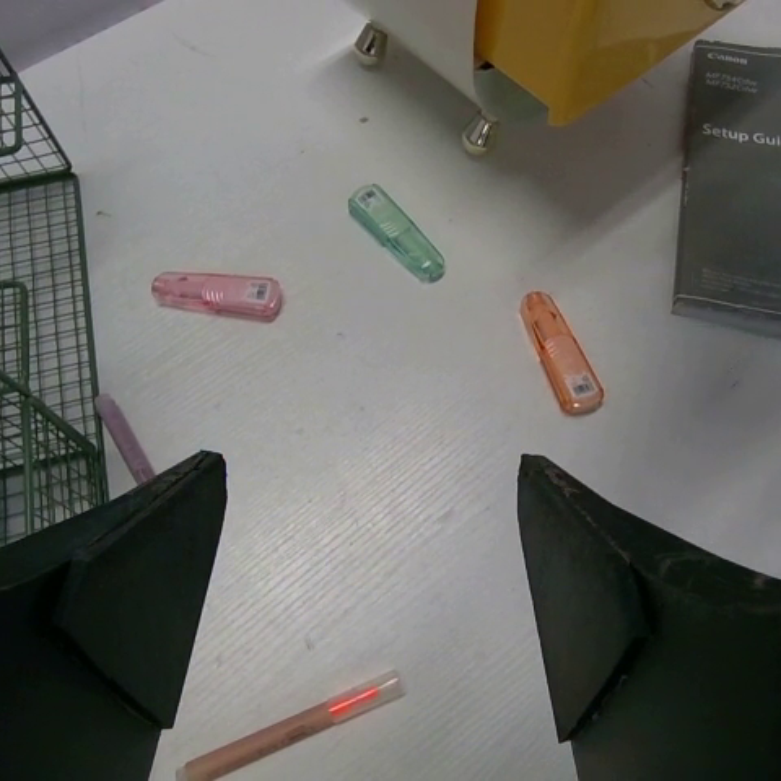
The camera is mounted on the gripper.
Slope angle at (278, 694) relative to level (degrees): 0
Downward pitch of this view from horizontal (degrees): 66
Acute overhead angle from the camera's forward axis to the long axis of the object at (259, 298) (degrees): 81
